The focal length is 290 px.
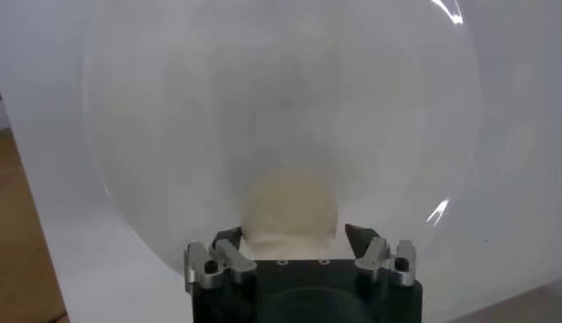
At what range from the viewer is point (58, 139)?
0.204 metres

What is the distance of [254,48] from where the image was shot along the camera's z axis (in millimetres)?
222

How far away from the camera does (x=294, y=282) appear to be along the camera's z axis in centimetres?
14.6

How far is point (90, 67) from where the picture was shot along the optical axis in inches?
7.89

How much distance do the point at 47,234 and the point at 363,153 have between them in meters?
0.256

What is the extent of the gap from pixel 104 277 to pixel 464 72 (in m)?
0.357

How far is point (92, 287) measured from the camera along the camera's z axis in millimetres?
221

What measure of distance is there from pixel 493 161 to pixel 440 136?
0.073 m

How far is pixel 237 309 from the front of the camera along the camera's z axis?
0.130m

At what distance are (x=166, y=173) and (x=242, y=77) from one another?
94mm

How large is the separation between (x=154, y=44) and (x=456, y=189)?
0.295 meters

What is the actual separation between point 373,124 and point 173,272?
0.687 ft

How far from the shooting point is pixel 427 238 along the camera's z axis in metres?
0.283

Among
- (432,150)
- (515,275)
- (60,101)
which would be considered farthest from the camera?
(515,275)

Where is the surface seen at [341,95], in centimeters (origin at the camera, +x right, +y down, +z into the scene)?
(4.9, -6.0, 24.4)

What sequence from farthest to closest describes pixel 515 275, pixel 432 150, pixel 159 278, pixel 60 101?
pixel 515 275
pixel 432 150
pixel 159 278
pixel 60 101

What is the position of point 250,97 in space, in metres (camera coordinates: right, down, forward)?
(-0.026, -0.054, 0.227)

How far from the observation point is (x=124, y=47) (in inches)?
7.93

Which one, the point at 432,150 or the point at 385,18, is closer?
the point at 385,18

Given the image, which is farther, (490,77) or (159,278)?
(490,77)

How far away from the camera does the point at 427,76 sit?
0.846 feet

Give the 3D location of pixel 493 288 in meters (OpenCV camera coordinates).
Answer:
(0.229, 0.132, 0.312)
